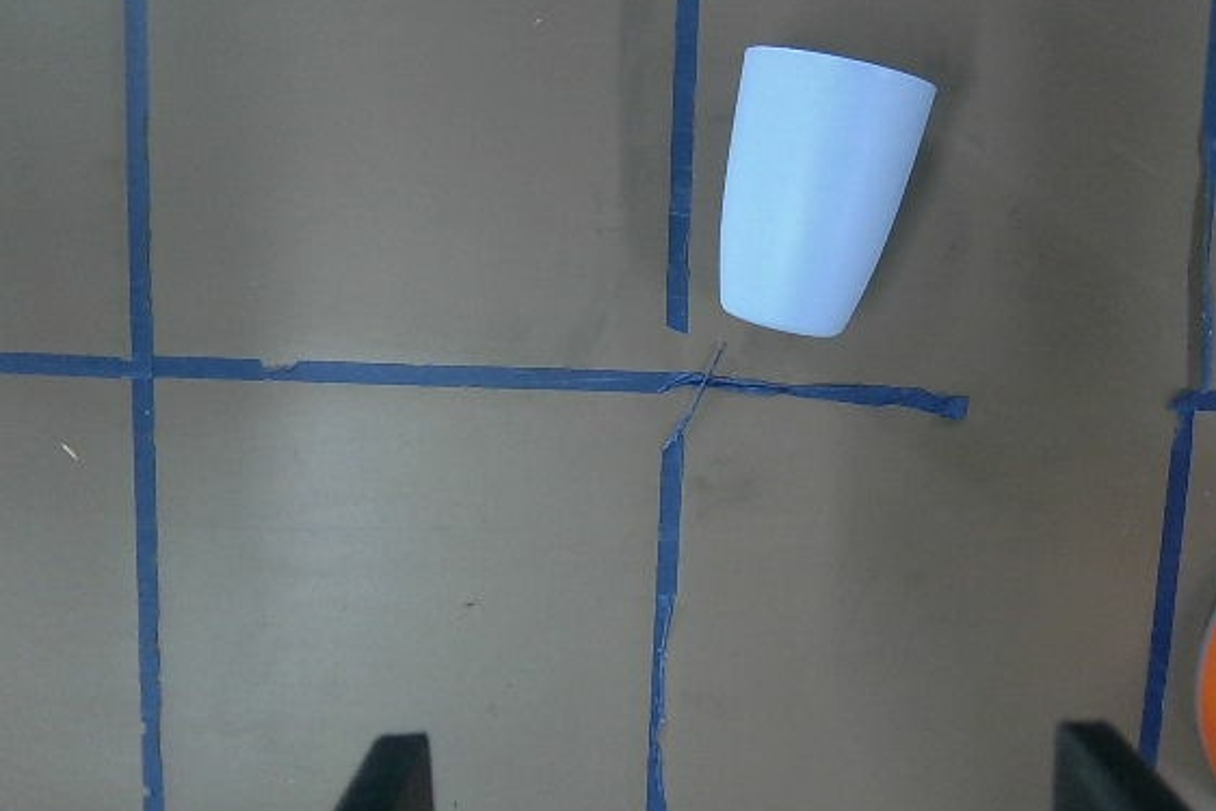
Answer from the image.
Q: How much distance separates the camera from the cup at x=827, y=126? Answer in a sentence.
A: The cup at x=827, y=126 is at a depth of 38.4 cm.
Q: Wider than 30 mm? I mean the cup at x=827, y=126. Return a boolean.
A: True
